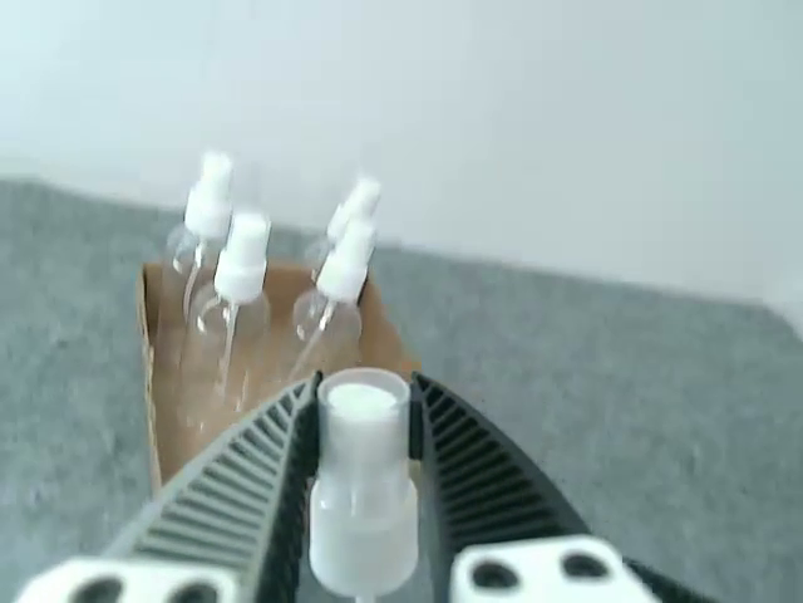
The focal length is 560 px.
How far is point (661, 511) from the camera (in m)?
0.430
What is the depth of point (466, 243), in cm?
58.6
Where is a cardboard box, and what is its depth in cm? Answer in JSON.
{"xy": [383, 351], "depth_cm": 41.5}
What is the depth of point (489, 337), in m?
0.527
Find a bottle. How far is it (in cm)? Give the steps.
Pixel: (230, 310)
Opposite edges: (189, 324), (266, 338)
Apparent span = √((266 - 189)² + (338 - 324)²) = 78 px
Actual span ≈ 4.1 cm
Distance from the camera = focal length × actual span / apparent span = 560 × 4.1 / 78 = 29.4 cm
